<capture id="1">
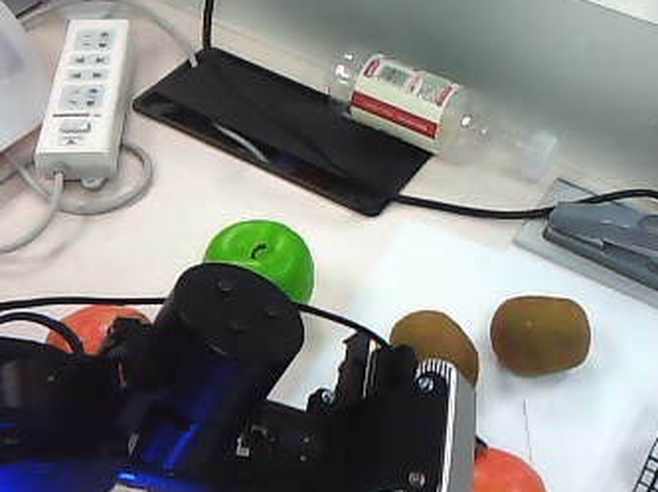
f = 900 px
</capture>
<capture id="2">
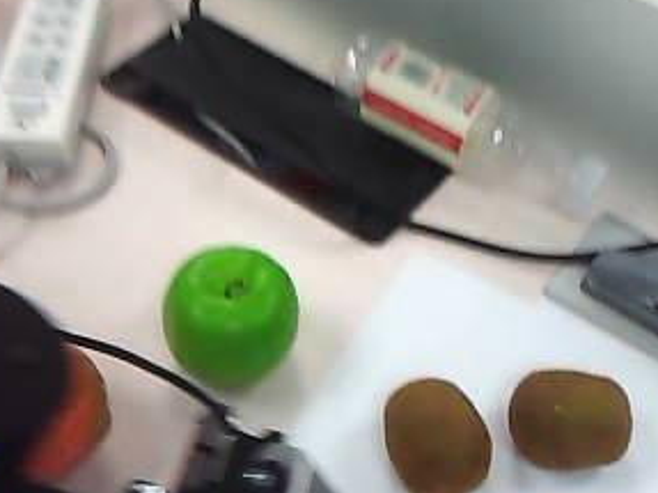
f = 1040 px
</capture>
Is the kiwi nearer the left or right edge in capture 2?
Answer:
right
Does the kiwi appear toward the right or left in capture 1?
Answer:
right
